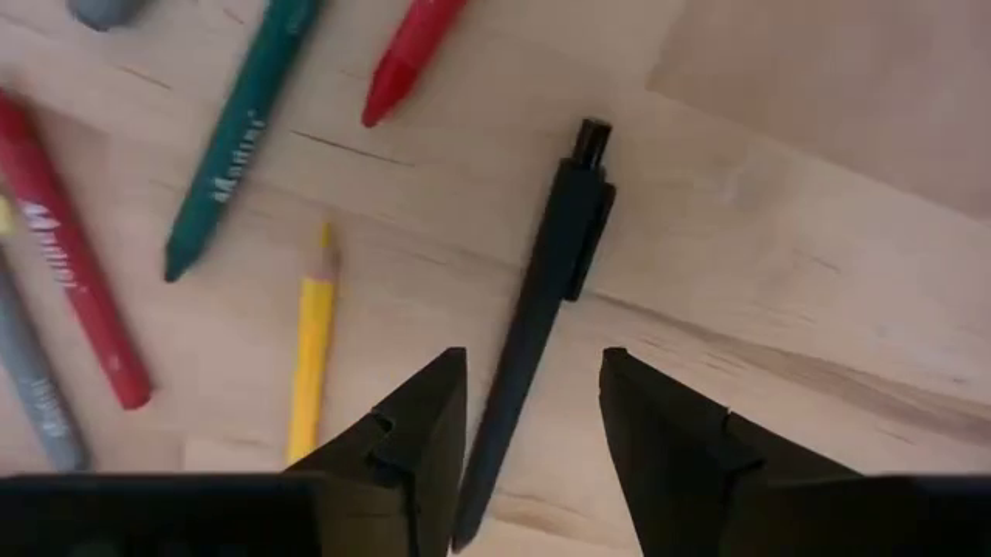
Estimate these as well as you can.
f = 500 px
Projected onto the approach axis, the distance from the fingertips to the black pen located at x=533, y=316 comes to 1.6 cm.
